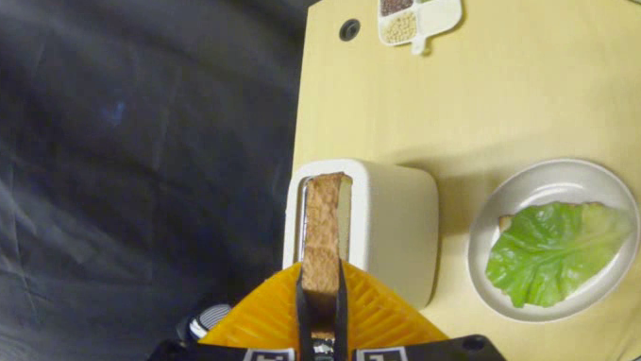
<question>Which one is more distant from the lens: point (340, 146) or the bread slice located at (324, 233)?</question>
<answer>I think point (340, 146).</answer>
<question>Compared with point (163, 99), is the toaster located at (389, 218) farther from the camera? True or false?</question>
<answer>False</answer>
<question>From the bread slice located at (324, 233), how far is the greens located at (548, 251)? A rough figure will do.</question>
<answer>Around 28cm, point to point.</answer>
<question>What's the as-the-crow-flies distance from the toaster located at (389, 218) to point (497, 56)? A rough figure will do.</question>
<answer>Approximately 30cm.</answer>
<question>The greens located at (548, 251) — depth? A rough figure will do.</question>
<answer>Roughly 26cm.</answer>
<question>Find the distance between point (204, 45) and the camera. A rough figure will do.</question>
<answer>Depth: 64cm.</answer>
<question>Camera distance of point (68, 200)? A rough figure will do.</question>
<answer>It's about 53cm away.</answer>
